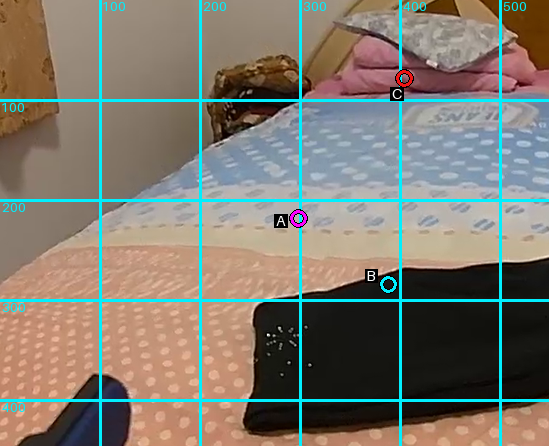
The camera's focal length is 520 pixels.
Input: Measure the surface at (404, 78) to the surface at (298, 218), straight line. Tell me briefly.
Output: Just about 0.89m.
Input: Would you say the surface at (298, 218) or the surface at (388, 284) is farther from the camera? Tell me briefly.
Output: The surface at (298, 218) is further.
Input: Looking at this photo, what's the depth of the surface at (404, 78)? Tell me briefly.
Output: It's 1.42m away.
